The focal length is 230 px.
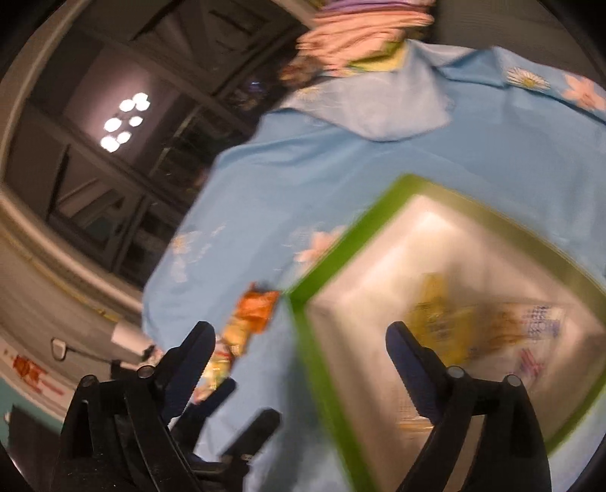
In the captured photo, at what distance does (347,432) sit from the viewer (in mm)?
140

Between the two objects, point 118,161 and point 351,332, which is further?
point 118,161

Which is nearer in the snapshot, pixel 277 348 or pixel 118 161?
pixel 277 348

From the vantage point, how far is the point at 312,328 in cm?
24.4

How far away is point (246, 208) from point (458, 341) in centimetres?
52.0

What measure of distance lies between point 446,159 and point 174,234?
4.447ft

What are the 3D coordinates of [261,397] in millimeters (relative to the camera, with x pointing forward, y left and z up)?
(305, 59, -209)

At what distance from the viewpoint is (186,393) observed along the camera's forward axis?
0.227 ft

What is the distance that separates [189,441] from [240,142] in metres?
1.238

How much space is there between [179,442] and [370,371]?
0.664 feet

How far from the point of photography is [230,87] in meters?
0.884

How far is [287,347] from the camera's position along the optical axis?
324 mm

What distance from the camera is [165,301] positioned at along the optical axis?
0.671 metres

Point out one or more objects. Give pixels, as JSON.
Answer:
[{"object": "white printed packet", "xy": [542, 322]}]

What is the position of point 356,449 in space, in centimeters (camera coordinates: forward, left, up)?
(12.7, -4.2, -14.3)

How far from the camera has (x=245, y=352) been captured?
1.300 feet

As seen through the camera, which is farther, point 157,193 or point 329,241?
point 157,193

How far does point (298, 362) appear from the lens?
29.1 cm
